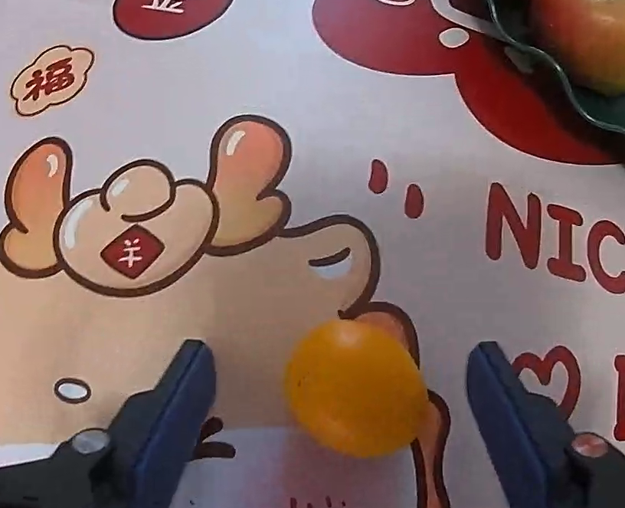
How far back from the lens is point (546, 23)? approx. 16.3 cm
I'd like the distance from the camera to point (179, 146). approx. 15.2 cm
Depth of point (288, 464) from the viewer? approx. 11.8 cm
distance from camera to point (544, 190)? approx. 16.6 cm
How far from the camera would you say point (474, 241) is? approx. 15.3 cm
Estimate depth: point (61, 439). approx. 11.1 cm
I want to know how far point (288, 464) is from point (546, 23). approx. 19.1 cm
